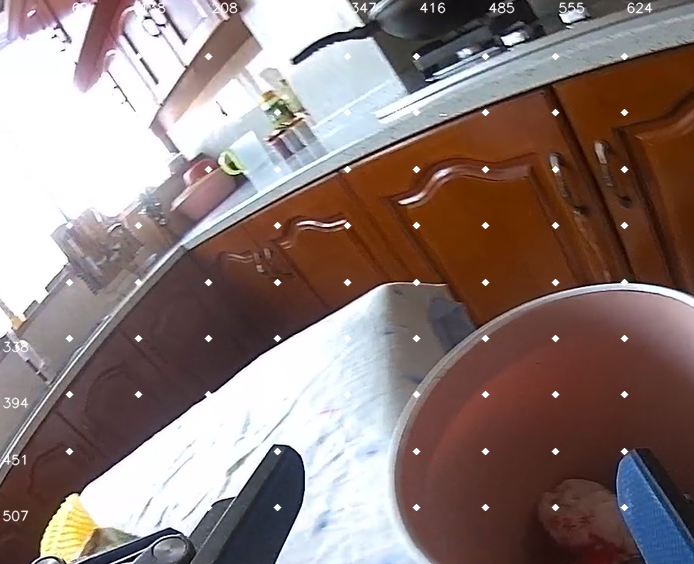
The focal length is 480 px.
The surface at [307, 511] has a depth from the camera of 31.9 centimeters.
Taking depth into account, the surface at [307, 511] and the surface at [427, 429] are 11.4 centimeters apart.
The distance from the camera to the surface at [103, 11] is 135.2 centimeters.
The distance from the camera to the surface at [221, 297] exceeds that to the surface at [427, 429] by 140.6 centimeters.
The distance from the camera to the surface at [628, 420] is 29.3 centimeters.
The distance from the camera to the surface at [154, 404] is 150.8 centimeters.
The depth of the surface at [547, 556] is 30.6 centimeters.
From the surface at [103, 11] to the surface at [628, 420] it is 186.5 centimeters.
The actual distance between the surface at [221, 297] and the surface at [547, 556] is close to 151.8 centimeters.
